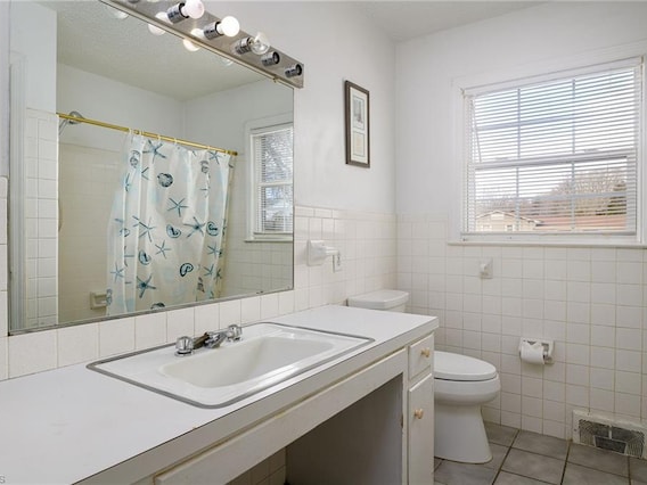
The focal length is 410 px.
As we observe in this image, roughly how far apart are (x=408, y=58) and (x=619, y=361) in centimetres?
229

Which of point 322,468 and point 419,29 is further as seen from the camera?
point 419,29

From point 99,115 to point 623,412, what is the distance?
112 inches

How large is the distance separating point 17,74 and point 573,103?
8.70 ft

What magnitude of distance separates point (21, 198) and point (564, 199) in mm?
2602

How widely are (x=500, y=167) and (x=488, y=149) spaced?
0.15m

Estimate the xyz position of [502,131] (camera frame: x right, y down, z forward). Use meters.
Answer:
(1.14, -0.71, 2.64)

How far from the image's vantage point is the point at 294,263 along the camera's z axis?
6.52 ft

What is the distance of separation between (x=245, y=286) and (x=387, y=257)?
1.36m

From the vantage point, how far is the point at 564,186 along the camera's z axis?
245 cm

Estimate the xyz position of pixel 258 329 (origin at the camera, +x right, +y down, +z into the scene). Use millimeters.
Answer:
(-257, 341, 1614)

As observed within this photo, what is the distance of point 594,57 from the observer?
7.58ft

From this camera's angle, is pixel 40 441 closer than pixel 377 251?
Yes

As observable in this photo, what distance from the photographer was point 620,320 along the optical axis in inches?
88.9

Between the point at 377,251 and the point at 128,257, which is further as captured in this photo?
the point at 377,251

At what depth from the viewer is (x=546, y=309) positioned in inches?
96.7

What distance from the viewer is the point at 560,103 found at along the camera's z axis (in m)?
2.45

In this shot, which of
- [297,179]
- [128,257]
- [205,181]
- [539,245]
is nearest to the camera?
[128,257]

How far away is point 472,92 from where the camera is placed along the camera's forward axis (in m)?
2.71

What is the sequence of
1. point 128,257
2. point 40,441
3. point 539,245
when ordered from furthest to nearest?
point 539,245
point 128,257
point 40,441

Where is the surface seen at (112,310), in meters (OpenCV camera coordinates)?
(-0.65, 0.21, 1.27)

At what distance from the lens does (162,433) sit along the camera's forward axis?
0.76 meters

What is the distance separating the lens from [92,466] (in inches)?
25.5
